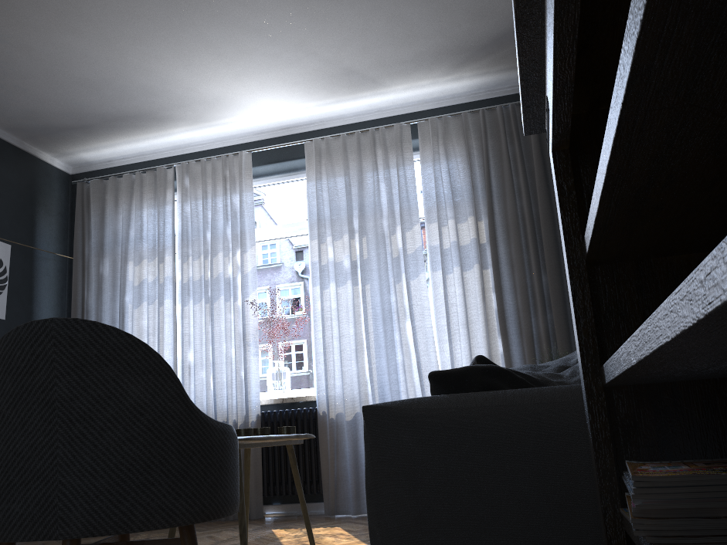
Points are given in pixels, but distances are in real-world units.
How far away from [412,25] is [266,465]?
3.17 m

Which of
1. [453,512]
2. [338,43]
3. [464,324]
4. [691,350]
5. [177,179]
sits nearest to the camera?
[691,350]

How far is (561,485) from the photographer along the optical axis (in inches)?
52.2

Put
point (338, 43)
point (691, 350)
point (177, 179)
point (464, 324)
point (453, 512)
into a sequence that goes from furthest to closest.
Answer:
point (177, 179), point (464, 324), point (338, 43), point (453, 512), point (691, 350)

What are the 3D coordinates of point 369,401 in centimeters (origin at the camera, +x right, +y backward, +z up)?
(4, -476, -90)

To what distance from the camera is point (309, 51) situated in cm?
450

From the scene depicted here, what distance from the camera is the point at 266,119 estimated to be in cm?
540

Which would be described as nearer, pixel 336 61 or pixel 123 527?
pixel 123 527

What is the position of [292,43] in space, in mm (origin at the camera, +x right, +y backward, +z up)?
(-456, -4399, 1467)

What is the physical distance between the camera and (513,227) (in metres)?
4.73

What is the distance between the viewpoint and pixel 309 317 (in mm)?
5432

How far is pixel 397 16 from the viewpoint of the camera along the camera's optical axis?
4.20m

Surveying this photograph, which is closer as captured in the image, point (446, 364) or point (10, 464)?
point (10, 464)

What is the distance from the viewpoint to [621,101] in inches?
25.7

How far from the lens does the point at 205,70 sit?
4642 millimetres

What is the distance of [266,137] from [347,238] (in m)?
1.21

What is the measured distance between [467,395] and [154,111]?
171 inches

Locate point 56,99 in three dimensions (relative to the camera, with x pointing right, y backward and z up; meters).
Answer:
(-2.19, -4.87, 1.23)

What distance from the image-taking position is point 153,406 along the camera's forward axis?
1.50 metres

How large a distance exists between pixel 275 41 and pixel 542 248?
7.35 ft

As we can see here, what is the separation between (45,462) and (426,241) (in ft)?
12.2

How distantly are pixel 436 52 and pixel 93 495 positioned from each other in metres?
3.90

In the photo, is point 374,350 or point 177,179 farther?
point 177,179
